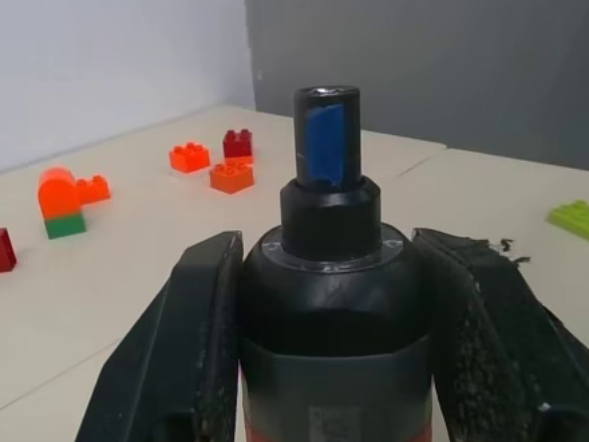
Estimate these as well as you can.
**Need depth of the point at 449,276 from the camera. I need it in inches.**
3.1

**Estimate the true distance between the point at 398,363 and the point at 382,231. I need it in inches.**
0.9

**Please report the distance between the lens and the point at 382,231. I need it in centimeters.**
9.0

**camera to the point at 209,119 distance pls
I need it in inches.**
30.2

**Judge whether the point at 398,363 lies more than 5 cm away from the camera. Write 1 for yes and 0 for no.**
1

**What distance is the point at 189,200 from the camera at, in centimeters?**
50.3

